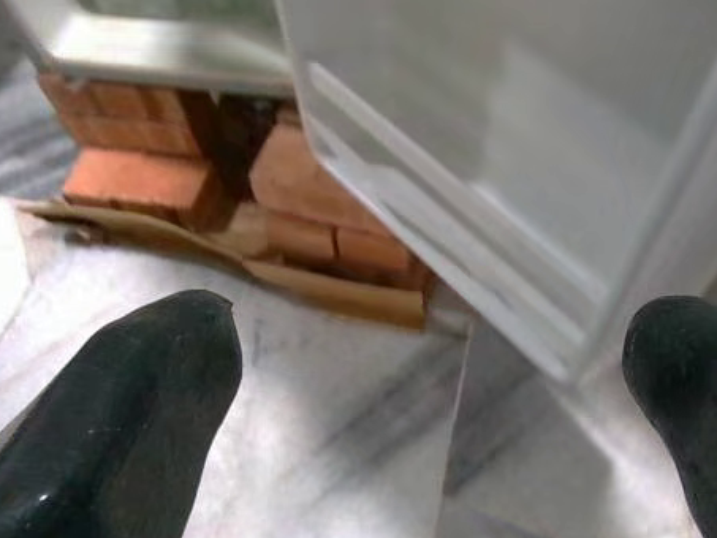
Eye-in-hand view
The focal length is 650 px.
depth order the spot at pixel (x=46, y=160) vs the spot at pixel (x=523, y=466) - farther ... the spot at pixel (x=46, y=160)
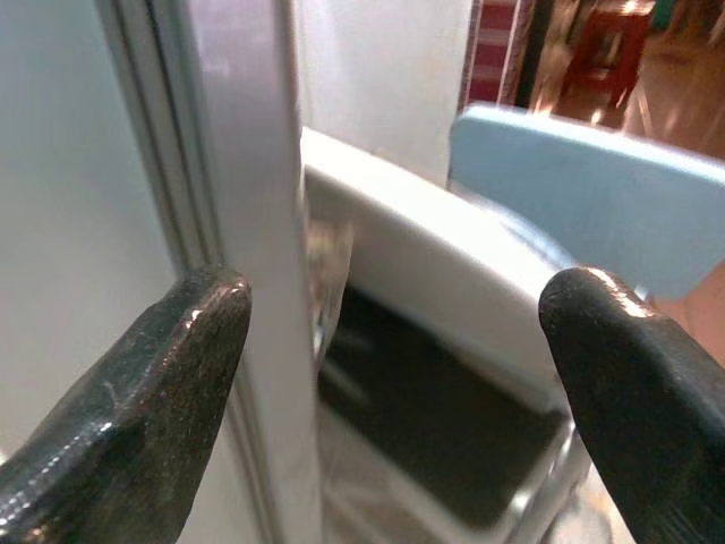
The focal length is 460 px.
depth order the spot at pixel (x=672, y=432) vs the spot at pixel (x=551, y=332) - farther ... the spot at pixel (x=551, y=332)
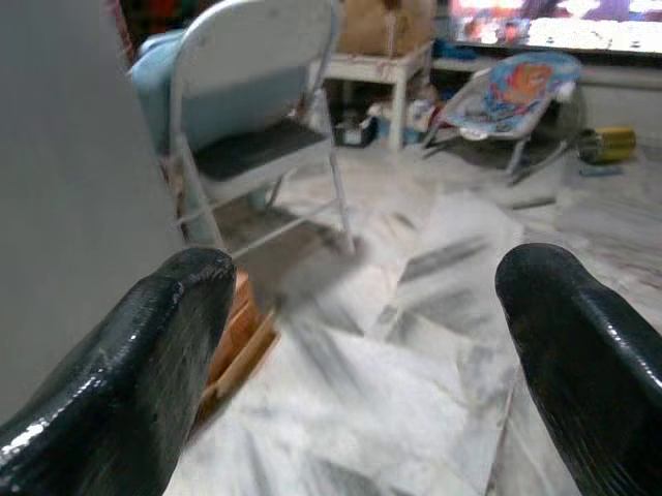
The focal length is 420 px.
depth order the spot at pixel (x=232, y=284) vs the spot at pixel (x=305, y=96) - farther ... the spot at pixel (x=305, y=96)
